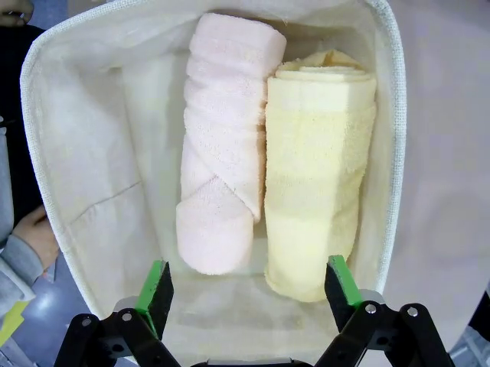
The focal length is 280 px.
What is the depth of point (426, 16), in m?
0.209
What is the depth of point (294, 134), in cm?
19.0
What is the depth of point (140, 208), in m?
0.274
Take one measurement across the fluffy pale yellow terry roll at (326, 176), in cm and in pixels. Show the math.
Actual size ≈ 7.3 cm
Endpoints: (267, 176), (362, 176)
Size in the image = 362 − 267 = 95 px
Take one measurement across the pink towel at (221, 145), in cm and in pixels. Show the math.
Actual size ≈ 6.2 cm
Endpoints: (184, 140), (264, 151)
Size in the image = √((264 − 184)² + (151 − 140)²) = 81 px
